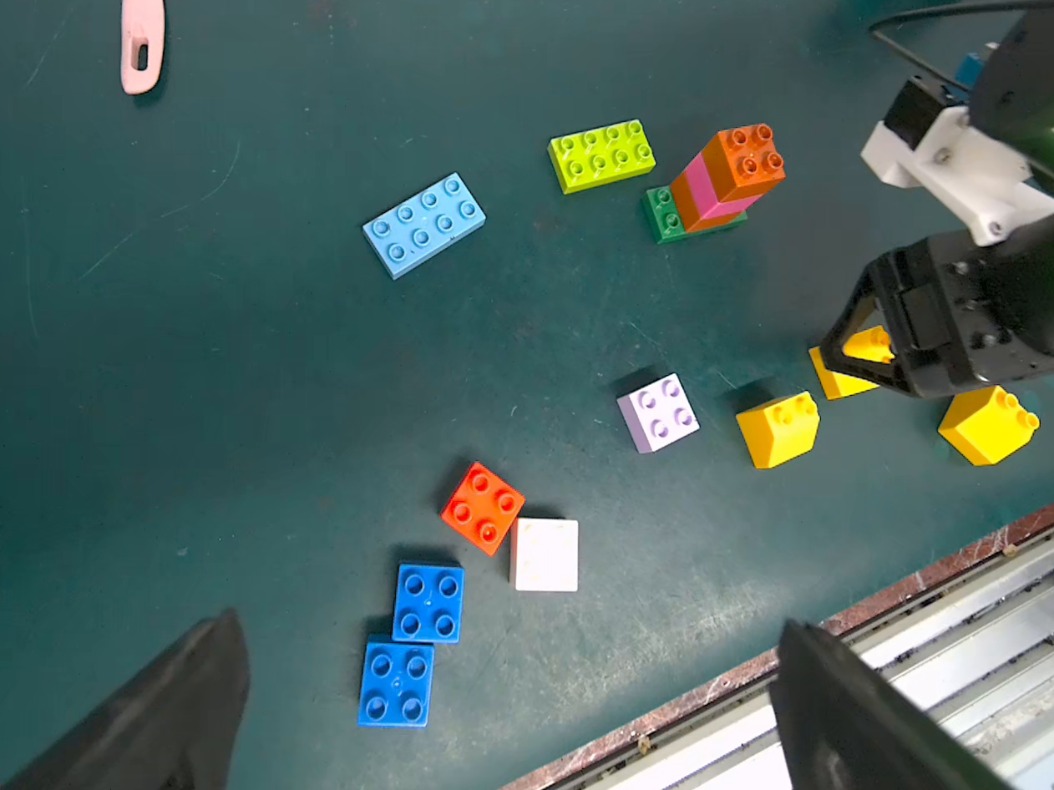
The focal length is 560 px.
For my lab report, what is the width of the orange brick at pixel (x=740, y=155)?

3.8 cm

